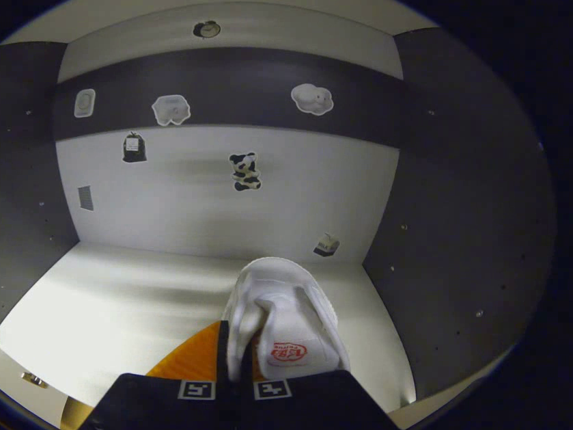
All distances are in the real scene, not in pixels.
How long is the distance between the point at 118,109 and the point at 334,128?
271 mm

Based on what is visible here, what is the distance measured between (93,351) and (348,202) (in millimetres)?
364

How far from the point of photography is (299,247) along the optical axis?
31.7 cm

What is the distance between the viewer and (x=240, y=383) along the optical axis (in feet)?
0.196

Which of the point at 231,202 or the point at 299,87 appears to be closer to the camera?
the point at 299,87

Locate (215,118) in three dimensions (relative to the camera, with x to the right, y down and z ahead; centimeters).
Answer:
(-7.4, -12.6, 21.9)

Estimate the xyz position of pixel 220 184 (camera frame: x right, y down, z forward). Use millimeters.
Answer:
(-79, -44, 257)

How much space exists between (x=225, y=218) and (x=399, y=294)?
0.834 feet

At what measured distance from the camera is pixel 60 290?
0.153 meters

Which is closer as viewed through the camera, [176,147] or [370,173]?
[176,147]

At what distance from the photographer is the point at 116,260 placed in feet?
0.808

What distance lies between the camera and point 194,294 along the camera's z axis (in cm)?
22.9

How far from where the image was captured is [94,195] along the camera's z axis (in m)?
0.229

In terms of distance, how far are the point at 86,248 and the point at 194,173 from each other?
251 millimetres

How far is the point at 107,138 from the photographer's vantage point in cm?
19.8

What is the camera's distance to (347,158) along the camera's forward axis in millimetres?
261

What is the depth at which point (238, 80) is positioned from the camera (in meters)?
0.200

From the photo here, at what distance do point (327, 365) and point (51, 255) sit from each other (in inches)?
15.11

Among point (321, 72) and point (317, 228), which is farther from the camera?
point (317, 228)

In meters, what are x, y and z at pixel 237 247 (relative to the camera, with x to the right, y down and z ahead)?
(-0.069, 0.053, 0.304)

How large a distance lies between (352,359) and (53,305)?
36.3 centimetres
